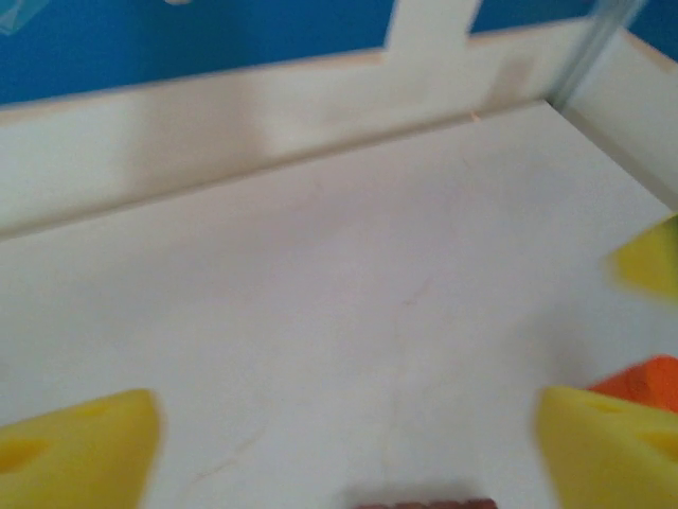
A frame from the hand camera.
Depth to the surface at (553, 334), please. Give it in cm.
43.8 cm
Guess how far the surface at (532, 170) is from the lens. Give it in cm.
59.3 cm
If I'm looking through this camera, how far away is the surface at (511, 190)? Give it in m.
0.561 m
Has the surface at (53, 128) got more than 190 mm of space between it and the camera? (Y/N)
Y
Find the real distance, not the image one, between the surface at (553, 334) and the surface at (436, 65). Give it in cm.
36.1 cm
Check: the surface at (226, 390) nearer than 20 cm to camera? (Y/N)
N
